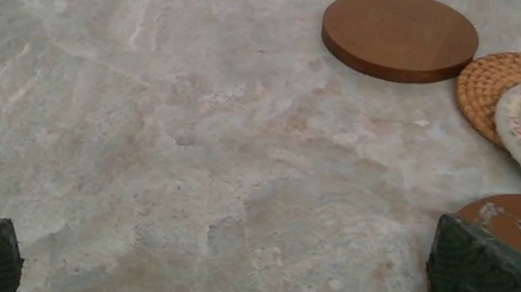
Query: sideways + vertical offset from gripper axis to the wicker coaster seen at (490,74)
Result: 6.9 inches right, 2.4 inches down
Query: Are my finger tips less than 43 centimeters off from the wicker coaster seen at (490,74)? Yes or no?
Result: yes
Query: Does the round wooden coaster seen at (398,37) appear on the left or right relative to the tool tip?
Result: right
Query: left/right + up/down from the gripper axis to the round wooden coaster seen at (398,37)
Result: 4.9 inches right, 2.0 inches down
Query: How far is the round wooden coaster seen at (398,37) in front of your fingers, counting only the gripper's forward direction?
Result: about 9.4 inches
